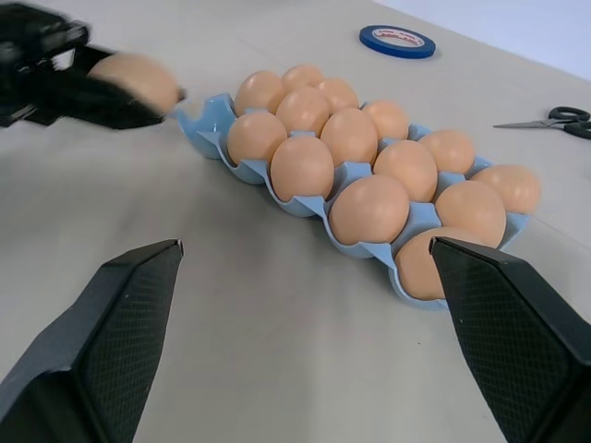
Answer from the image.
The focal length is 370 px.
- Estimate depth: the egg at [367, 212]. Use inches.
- It's about 7.9 inches away.
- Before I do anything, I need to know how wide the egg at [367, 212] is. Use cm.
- The egg at [367, 212]: about 4.5 centimeters.
